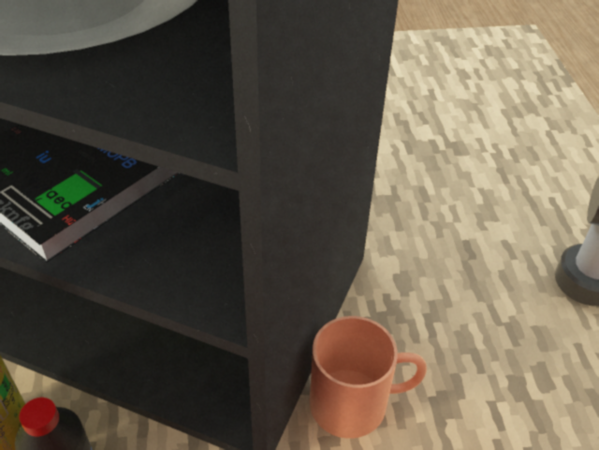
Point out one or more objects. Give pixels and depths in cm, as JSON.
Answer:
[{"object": "mug", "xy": [358, 364], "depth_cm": 76.8}]

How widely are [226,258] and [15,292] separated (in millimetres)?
348

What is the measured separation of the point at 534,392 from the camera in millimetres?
771

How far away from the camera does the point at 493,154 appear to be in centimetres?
105.5

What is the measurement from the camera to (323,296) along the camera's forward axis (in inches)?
28.29

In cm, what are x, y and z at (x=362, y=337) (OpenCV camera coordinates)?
(6.7, 11.8, 73.1)

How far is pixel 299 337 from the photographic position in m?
0.66

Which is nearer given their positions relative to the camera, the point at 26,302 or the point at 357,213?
the point at 357,213

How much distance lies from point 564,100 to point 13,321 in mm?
907

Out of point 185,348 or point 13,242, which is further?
point 185,348

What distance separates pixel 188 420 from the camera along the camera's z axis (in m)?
0.72

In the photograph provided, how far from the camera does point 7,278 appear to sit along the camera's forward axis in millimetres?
846

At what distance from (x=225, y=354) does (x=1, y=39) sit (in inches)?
16.27

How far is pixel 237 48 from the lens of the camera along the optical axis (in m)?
0.36

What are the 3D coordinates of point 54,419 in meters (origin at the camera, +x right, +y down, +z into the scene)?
(-0.209, 0.166, 0.592)

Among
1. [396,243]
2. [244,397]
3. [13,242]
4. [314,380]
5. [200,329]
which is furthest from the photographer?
[396,243]

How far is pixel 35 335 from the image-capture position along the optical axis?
79.0cm

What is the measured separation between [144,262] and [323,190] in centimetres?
17.5
